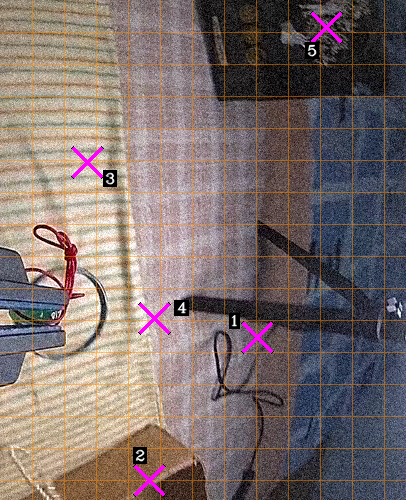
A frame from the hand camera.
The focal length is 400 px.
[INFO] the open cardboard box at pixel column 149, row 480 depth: 0.270 m.
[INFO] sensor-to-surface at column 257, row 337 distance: 0.455 m.
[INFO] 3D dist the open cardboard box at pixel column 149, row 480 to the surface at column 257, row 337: 0.227 m.
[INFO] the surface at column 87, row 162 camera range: 0.259 m.
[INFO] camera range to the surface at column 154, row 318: 0.332 m.
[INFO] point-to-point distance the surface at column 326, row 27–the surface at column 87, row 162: 0.211 m.
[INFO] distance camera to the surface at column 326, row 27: 0.265 m.
